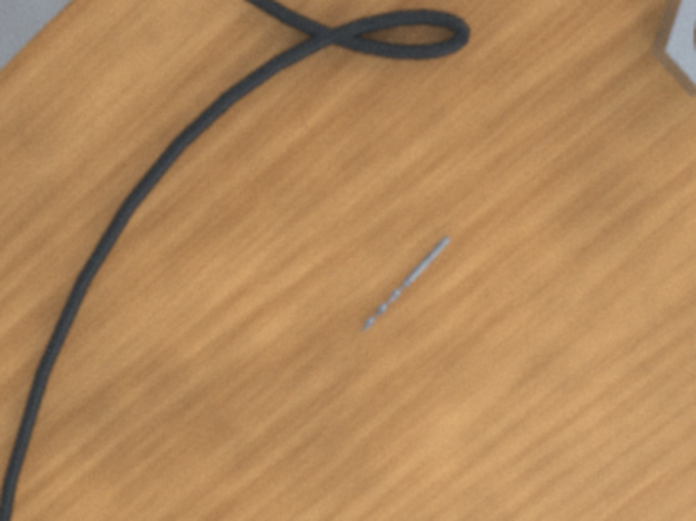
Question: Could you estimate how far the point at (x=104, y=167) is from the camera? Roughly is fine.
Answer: It's 34 centimetres away.

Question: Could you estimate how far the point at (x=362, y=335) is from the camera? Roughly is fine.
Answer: It's 35 centimetres away.

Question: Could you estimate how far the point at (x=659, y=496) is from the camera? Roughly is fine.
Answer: It's 35 centimetres away.

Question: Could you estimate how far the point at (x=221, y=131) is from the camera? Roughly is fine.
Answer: It's 34 centimetres away.

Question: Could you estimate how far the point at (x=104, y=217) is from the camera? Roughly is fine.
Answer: It's 35 centimetres away.

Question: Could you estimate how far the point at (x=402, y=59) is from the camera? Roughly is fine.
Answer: It's 32 centimetres away.

